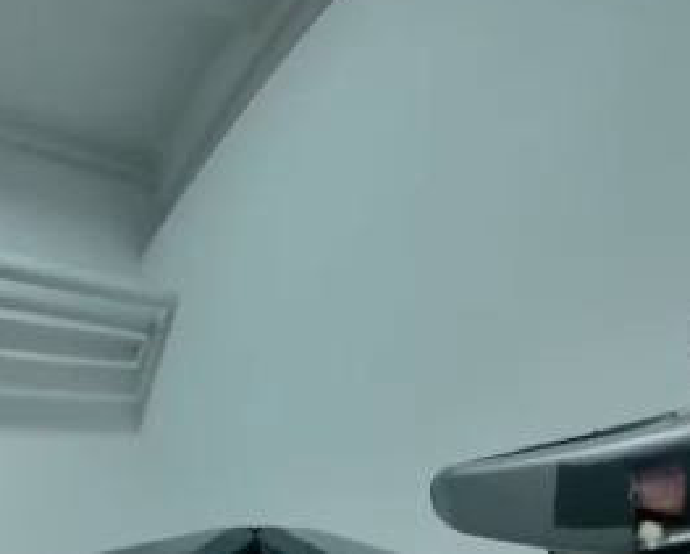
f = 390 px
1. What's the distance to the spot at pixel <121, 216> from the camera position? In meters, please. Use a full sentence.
In this image, the depth of the spot at pixel <121, 216> is roughly 1.883 meters.
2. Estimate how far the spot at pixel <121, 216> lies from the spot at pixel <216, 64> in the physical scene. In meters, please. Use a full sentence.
The direct distance between the spot at pixel <216, 64> and the spot at pixel <121, 216> works out to 0.943 meters.
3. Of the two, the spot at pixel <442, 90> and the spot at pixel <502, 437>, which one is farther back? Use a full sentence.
In terms of distance to the camera, between the spot at pixel <442, 90> and the spot at pixel <502, 437> the larger belongs to the spot at pixel <442, 90>.
